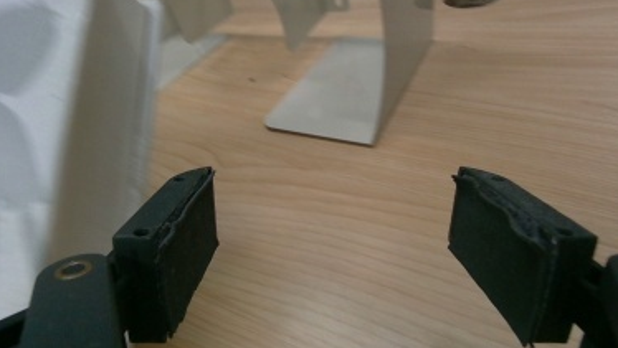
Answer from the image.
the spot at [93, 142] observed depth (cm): 12
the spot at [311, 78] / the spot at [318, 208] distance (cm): 13
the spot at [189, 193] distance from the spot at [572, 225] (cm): 8
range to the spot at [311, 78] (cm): 28
